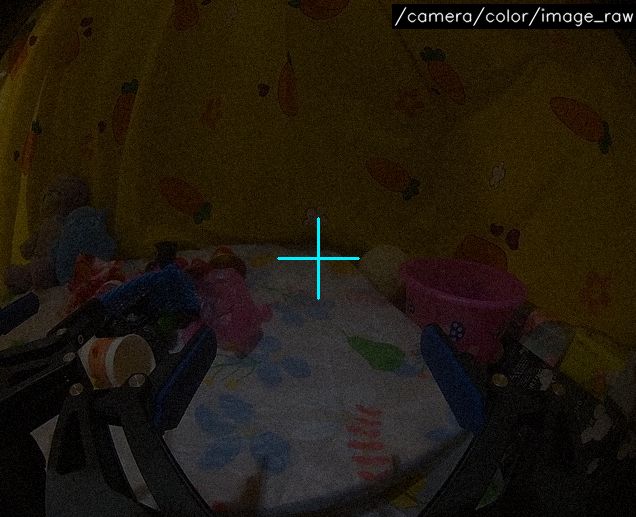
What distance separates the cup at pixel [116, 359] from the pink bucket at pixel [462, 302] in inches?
15.7 inches.

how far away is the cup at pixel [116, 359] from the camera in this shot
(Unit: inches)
6.6 inches.

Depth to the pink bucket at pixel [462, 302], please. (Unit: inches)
10.9 inches.

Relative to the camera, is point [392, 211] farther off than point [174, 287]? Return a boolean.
True

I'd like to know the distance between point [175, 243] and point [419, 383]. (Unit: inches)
16.5 inches.

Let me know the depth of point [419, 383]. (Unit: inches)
9.8 inches.

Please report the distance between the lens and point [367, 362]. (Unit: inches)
11.3 inches.

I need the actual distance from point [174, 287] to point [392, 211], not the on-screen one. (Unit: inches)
23.5 inches.

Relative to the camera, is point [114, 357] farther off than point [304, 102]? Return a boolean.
False

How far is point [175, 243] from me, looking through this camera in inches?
14.7 inches.

